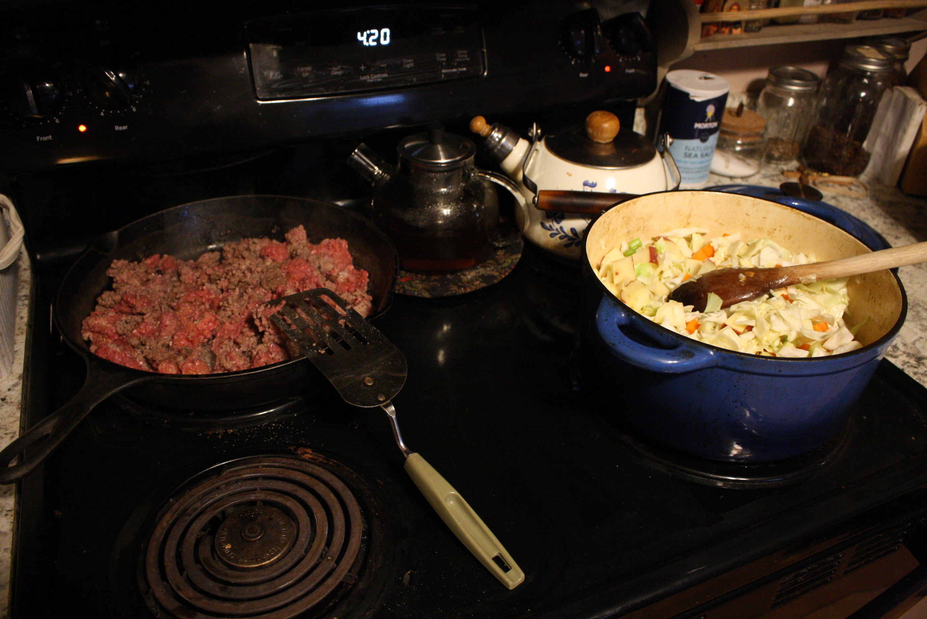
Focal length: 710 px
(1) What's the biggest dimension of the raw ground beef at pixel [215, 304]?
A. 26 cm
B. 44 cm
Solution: A. 26 cm
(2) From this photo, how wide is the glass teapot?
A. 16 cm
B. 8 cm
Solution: A. 16 cm
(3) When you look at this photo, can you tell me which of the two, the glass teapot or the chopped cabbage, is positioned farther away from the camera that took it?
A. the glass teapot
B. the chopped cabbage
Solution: A. the glass teapot
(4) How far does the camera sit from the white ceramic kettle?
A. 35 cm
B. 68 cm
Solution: B. 68 cm
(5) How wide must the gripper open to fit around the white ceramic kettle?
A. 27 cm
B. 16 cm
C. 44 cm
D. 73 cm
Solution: B. 16 cm
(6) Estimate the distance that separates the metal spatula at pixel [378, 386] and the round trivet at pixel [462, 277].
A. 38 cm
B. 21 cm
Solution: B. 21 cm
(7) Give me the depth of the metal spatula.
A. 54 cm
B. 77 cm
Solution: A. 54 cm
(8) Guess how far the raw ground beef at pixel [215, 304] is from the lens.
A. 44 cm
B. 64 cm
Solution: B. 64 cm
